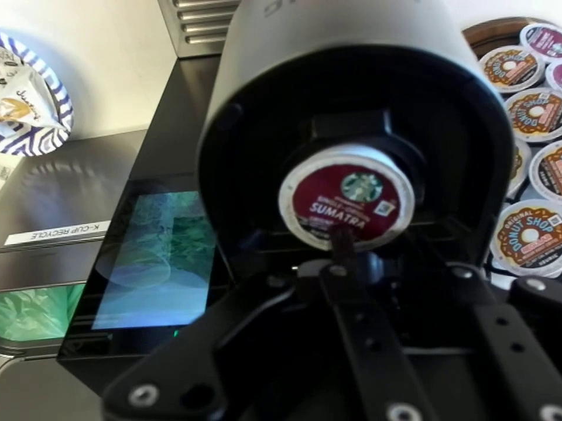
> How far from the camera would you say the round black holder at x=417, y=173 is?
I'd estimate 0.156m.
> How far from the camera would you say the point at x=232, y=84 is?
I'd estimate 0.143m.
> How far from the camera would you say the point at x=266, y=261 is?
I'd estimate 0.202m.
